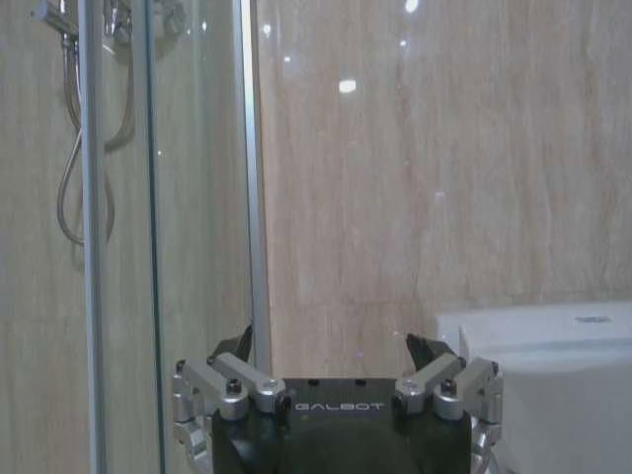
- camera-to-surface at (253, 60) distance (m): 0.81
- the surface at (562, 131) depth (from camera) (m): 0.72
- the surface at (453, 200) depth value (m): 0.75
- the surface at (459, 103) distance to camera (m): 0.76
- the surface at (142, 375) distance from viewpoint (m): 0.42
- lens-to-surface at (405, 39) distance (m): 0.79
